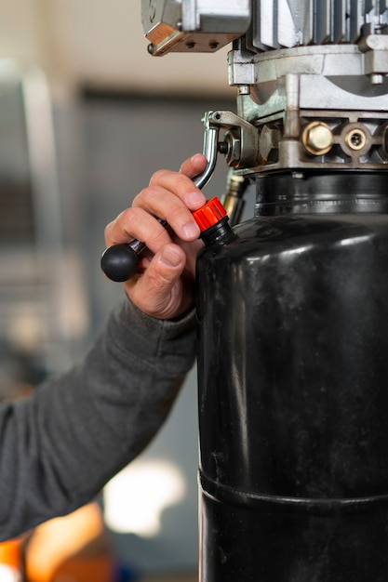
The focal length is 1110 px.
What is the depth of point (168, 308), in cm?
109.0
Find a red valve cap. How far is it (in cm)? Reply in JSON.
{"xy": [209, 214], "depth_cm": 92.6}
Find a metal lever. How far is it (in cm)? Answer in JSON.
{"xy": [130, 251], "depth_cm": 95.1}
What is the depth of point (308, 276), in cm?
84.6
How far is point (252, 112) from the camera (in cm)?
91.9
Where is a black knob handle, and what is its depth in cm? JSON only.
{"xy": [120, 262], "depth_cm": 94.1}
